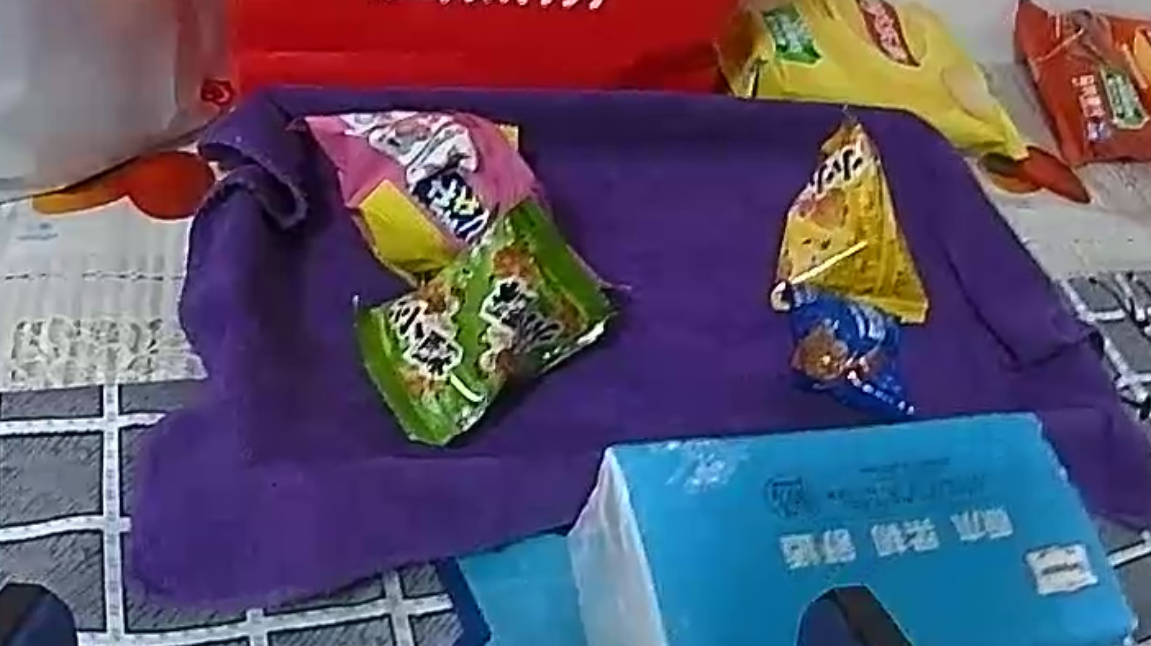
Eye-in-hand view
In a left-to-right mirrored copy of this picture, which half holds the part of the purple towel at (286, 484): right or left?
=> right
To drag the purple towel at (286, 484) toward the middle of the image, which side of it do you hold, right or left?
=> right
